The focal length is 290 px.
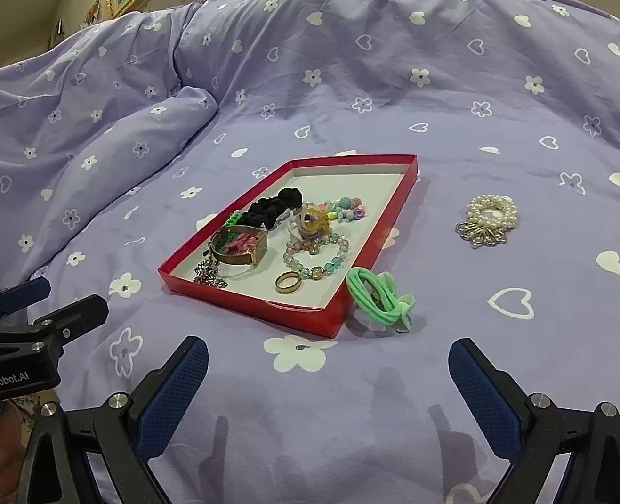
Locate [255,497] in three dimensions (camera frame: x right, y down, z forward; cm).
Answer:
(-2.8, 11.6, 9.9)

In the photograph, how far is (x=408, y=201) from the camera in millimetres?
322

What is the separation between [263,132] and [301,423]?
62.6cm

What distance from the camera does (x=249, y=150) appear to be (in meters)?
0.59

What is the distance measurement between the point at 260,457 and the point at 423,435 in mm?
80

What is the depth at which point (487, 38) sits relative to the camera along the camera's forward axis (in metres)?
0.39

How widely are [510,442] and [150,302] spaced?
0.26 metres

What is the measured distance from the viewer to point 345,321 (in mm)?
199

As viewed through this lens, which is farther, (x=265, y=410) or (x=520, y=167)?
(x=520, y=167)

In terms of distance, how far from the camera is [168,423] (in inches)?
2.91

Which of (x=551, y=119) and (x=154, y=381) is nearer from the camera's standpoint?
(x=154, y=381)

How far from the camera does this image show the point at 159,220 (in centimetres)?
44.5

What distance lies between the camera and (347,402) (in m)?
0.13

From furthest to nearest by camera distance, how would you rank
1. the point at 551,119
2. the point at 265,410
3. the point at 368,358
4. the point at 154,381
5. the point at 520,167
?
the point at 551,119
the point at 520,167
the point at 368,358
the point at 265,410
the point at 154,381

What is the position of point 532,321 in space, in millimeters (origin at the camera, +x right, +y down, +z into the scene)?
(150, 47, 150)

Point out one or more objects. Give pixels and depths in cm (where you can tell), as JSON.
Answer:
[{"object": "red shallow box", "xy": [250, 304], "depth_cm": 20.7}, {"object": "pearl scrunchie", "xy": [489, 218], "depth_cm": 25.1}, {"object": "mint hair tie", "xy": [378, 293]}, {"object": "gold ring", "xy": [288, 282]}]

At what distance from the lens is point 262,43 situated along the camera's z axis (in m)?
0.59

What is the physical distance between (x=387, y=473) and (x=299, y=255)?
0.708 feet
